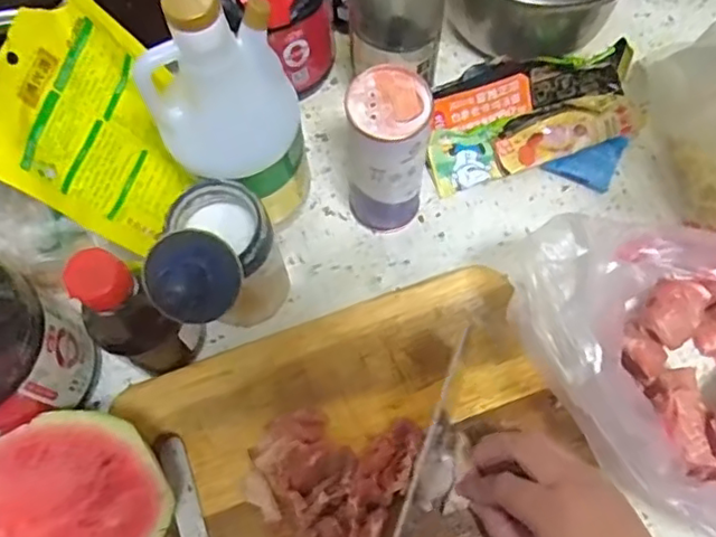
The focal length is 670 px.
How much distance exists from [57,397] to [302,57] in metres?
0.298

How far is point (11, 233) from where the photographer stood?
446 millimetres

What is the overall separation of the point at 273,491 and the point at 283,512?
0.015 meters

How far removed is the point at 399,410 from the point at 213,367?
13.5 cm

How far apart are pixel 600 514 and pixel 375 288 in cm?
22.2

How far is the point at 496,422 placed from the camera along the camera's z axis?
0.456m

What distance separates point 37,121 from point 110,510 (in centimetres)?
23.7

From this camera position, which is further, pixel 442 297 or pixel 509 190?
pixel 509 190

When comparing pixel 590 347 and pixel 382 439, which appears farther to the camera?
pixel 382 439

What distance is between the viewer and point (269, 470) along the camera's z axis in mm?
439

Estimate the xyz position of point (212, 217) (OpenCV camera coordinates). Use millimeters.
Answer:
(-96, -33, 442)

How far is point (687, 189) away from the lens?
515 millimetres

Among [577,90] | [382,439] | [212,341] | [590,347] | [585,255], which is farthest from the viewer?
[577,90]

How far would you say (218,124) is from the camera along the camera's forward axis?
40.5 cm

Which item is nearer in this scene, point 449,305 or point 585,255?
point 585,255

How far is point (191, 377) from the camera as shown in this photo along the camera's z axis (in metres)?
0.474

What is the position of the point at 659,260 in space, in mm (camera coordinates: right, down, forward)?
(206, -6, 449)

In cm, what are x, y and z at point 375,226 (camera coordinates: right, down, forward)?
(1.4, -3.3, 51.9)

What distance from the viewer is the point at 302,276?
1.685 feet

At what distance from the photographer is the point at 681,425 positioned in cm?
42.2

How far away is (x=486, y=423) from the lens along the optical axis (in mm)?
454

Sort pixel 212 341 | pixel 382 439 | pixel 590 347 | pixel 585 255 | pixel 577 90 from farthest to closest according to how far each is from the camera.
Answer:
1. pixel 577 90
2. pixel 212 341
3. pixel 382 439
4. pixel 585 255
5. pixel 590 347

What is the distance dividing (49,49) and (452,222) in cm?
30.3
